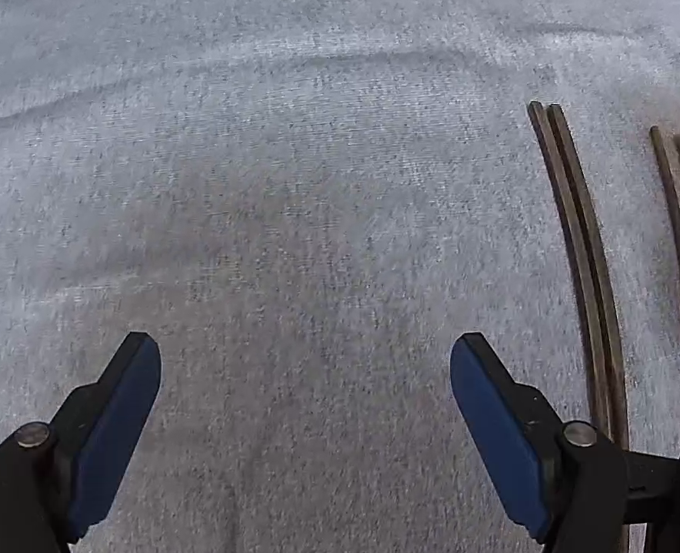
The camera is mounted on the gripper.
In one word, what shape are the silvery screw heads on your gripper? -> Round
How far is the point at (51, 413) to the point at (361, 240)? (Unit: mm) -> 139 mm
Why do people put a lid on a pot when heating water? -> A lid keeps the heat in, so the water boils sooner.
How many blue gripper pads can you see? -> Two blue pads
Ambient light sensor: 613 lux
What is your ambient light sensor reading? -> 613 lux
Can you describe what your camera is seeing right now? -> My open gripper, with a blue pad on each finger, is over a grey cloth with some thin brown sticks lying on the right.
